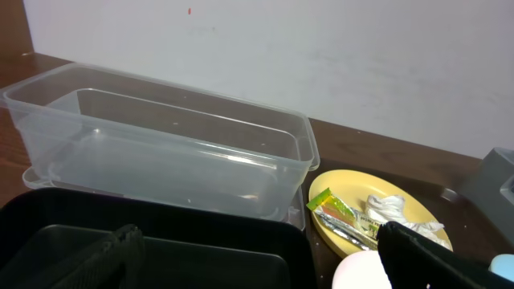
> Please say whether the plate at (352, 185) lies to the right of the robot's hand.
Yes.
> How far should you strafe to line up with the black tray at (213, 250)? (Unit: inches)
Left: 1.8 in.
> How far away along the pointing direction is the black tray from the gripper fingertips? (Unit: inches)
4.9 in.
> Where along the depth axis is the plate, counting from the camera? (Unit: inches)
15.9 in.
